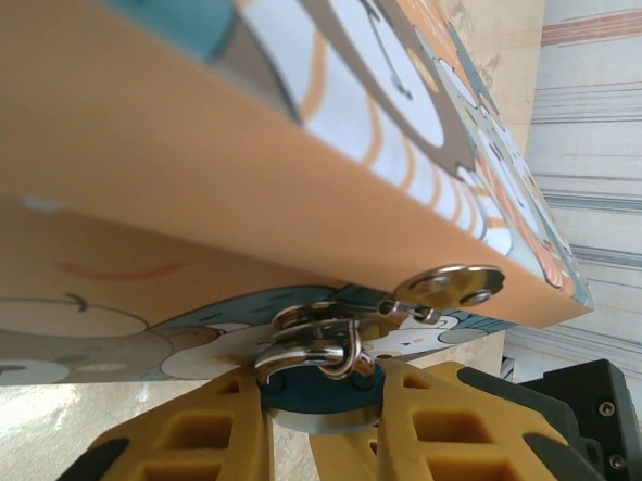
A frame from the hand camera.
Give the depth of the padlock seen at (327,400) relative to the camera. (Unit: cm)
=> The camera is 8.2 centimeters from the padlock seen at (327,400).
distance camera the thin metal shackle seen at (313,345)
(Unit: cm)
=> Roughly 7.9 centimeters.
Determine whether the box seen at (246,191) is positioned farther from the camera than the hasp seen at (452,286).
=> No
Tell me the distance from the viewpoint to the surface at (25,468). (Unit: cm)
=> 13.7 centimeters, roughly.
